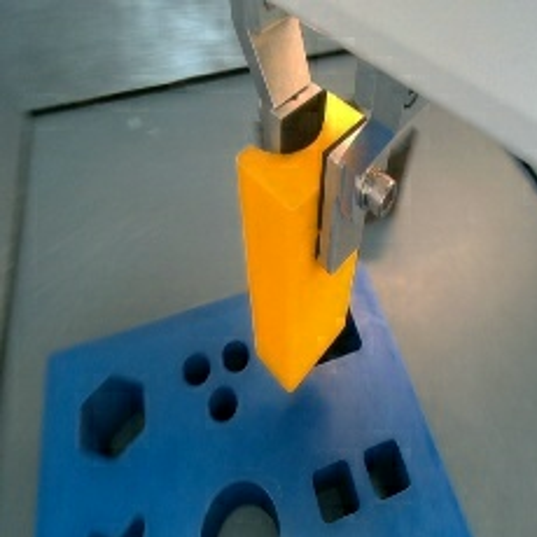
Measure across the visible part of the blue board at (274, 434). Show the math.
Real size ≈ 23.3 cm
Endpoints: (45, 434), (428, 434)
Size in the image = 428 − 45 = 383 px
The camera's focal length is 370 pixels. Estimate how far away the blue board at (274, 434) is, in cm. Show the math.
Distance = focal length × real size / size in the image = 370 × 23.3 / 383 = 22.5 cm
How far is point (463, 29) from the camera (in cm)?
6.4
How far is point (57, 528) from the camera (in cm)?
19.7
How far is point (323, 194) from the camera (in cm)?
12.8
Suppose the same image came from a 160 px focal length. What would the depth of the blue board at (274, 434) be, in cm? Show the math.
Distance = focal length × real size / size in the image = 160 × 23.3 / 383 = 9.7 cm
